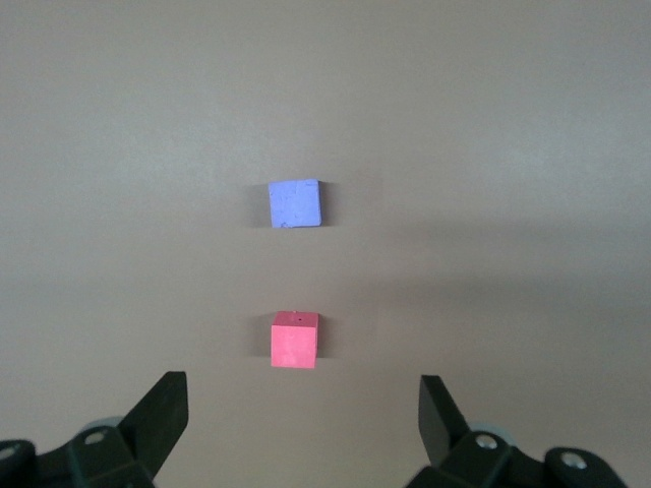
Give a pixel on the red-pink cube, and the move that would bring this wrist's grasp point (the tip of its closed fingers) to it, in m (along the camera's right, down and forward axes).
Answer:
(293, 340), offset (-0.037, 0.061, 0.365)

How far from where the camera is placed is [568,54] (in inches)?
20.53

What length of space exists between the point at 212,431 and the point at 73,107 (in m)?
0.520

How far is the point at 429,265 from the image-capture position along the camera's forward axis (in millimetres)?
568

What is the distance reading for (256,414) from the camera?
61.1 cm

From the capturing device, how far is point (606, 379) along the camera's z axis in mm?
589

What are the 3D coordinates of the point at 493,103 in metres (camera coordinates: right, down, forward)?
(0.225, -0.198, 0.533)

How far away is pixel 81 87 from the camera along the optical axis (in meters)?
0.539

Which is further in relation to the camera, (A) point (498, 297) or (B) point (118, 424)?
(A) point (498, 297)

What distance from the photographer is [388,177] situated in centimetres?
55.1

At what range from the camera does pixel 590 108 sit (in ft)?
1.743

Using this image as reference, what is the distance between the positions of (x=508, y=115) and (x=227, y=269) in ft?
1.473

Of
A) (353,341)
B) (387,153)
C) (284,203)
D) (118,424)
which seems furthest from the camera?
(353,341)

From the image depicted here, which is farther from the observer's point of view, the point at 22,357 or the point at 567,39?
the point at 22,357

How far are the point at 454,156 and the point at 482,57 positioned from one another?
134mm

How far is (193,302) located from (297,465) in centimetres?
30.7

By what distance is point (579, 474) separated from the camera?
0.301 feet

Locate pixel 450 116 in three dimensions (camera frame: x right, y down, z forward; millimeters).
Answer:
(166, -180, 537)
